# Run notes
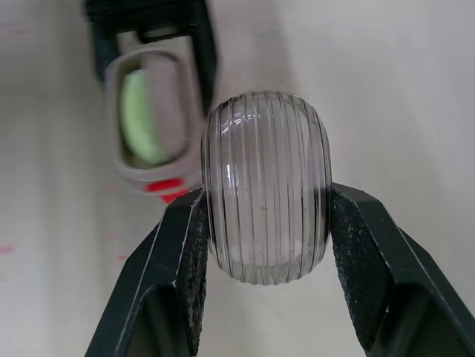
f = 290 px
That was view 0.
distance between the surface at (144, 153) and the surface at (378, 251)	4.6 in
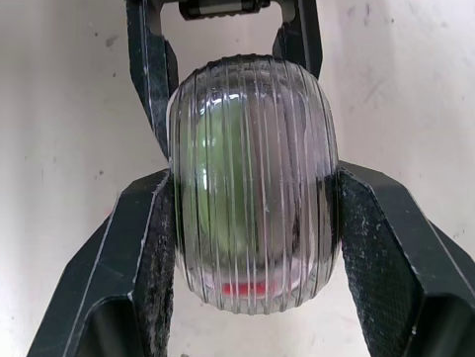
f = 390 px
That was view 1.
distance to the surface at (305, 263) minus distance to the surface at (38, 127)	-4.4 in
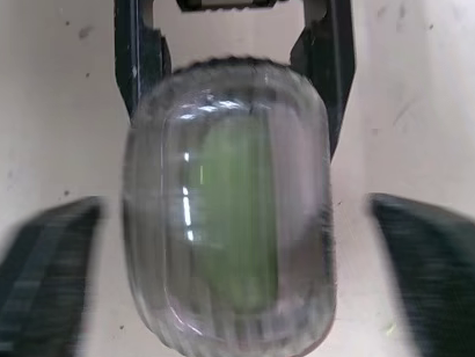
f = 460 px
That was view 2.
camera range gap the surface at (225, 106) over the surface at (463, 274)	0.8 in
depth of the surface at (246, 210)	3.6 in
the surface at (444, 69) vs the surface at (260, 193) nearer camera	the surface at (260, 193)
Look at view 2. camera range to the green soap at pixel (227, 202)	3.6 in
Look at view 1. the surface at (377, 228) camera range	2.9 in
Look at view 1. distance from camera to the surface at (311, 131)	3.7 in
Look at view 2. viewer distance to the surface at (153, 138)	3.8 in
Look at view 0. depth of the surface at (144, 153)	5.7 in
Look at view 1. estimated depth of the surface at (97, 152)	7.9 in
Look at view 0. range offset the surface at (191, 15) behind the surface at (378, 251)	4.5 in
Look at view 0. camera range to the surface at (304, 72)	8.9 in
